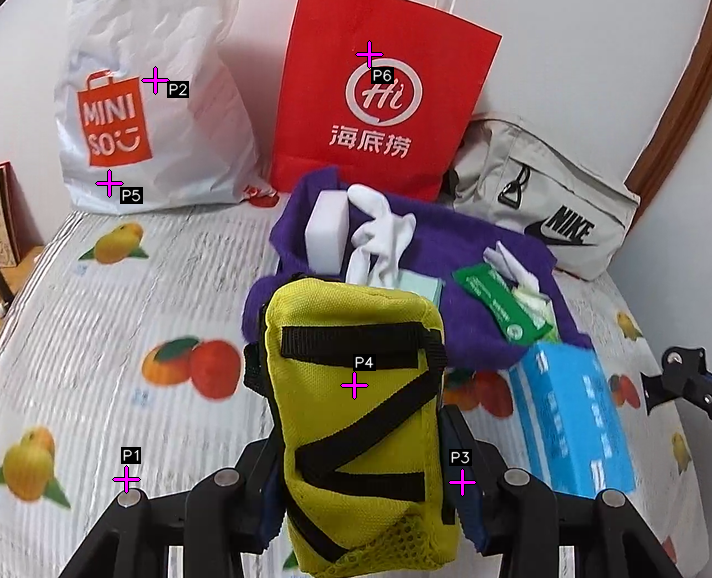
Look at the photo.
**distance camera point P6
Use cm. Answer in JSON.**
{"answer_cm": 30.3}

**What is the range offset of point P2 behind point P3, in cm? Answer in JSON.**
{"answer_cm": 14.1}

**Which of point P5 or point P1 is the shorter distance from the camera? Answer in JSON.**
{"answer": "point P1"}

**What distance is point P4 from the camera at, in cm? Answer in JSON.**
{"answer_cm": 9.5}

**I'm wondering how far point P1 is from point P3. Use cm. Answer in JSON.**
{"answer_cm": 22.2}

